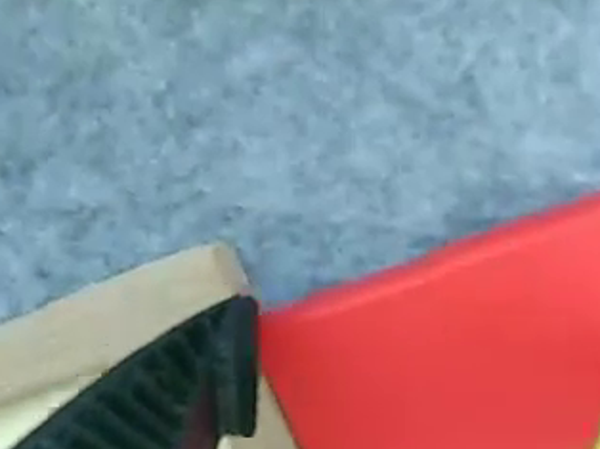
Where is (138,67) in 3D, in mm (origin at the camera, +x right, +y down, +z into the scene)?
(-23, -23, 124)

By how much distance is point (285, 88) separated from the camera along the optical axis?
0.393 ft

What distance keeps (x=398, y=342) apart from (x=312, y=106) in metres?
0.03

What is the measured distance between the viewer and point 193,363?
0.352 ft

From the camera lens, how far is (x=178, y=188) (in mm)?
127

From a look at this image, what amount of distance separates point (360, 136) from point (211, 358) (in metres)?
0.04

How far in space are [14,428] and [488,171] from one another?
8.3 cm

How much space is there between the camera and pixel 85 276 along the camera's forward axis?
135mm

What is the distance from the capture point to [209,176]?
0.413 feet

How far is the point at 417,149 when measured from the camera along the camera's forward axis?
11.8 cm

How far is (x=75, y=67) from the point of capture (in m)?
0.13

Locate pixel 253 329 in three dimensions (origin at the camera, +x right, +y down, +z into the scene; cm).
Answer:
(-0.6, 1.4, 11.4)

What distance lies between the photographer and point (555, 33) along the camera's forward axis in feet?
0.36

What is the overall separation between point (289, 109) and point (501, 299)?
0.04 meters

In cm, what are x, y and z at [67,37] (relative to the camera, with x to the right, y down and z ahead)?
(-3.4, -2.7, 12.5)

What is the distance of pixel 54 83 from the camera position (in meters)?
0.13

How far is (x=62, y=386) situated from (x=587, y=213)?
80 millimetres
